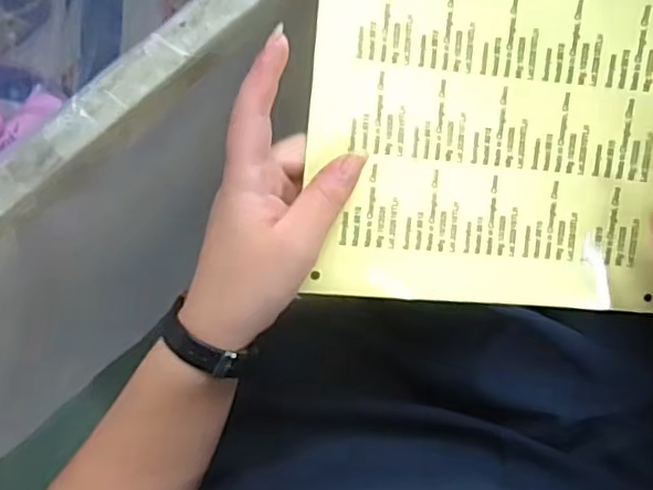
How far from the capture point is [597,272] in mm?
357

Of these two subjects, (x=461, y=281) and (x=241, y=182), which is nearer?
(x=241, y=182)

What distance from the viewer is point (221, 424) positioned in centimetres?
37.3

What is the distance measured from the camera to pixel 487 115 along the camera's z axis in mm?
346

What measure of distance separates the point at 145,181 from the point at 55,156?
13.0 cm

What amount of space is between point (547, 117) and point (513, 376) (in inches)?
6.15

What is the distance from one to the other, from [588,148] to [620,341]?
0.386 ft

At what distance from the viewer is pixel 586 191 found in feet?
1.145

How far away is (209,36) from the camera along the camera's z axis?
35.2cm

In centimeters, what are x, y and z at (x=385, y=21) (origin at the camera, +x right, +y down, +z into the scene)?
(3.3, -12.2, 33.7)

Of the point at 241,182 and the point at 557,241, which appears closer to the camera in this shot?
the point at 241,182

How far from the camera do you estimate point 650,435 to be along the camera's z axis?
1.243ft

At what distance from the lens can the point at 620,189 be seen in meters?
0.345

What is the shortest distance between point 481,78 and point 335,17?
8.7 centimetres

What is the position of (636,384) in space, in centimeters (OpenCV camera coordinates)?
(18.9, 8.3, 37.7)

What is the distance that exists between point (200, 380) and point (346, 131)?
14.2 centimetres

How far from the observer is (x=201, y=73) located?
1.291 feet

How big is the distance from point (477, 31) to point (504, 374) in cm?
20.3

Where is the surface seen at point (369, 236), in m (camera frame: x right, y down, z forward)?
(0.026, -0.006, 0.348)

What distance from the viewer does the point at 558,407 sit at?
378 millimetres
